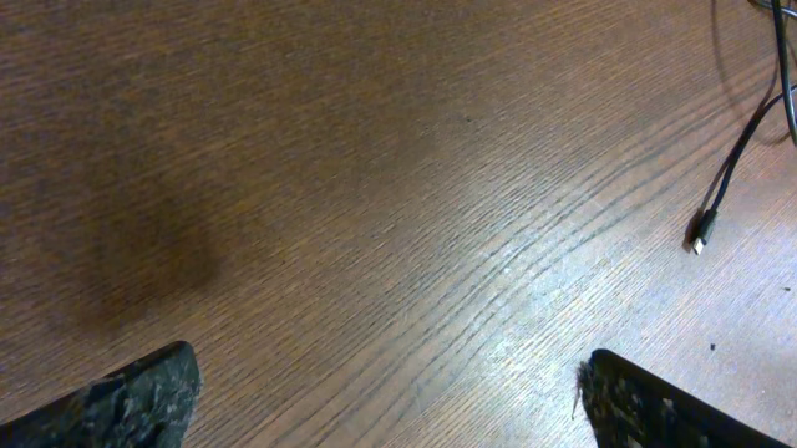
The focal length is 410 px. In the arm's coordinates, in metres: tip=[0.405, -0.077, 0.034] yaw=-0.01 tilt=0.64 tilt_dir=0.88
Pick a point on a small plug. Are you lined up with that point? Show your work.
Small plug: at (706, 222)
Spot straight below the gripper: (337, 326)
Offset right in the image ≈ 0.225 m
Offset up in the image ≈ 0.040 m
Image right, in the arm's axes = (cos(yaw), sin(yaw)) = (cos(-0.01), sin(-0.01)) = (1.000, -0.010)
Image up, in the arm's axes = (-sin(yaw), cos(yaw)) = (0.010, 1.000)
Move = offset right × image right + offset up × image up = 0.225 × (1.000, -0.010) + 0.040 × (0.010, 1.000) = (0.225, 0.038) m
Target = tip + move = (0.405, -0.077) + (0.225, 0.038) = (0.630, -0.039) m
Length of the move = √(0.225² + 0.038²) = 0.228 m
Lined up (within 0.02 m)? 0.228 ≥ 0.02, so no
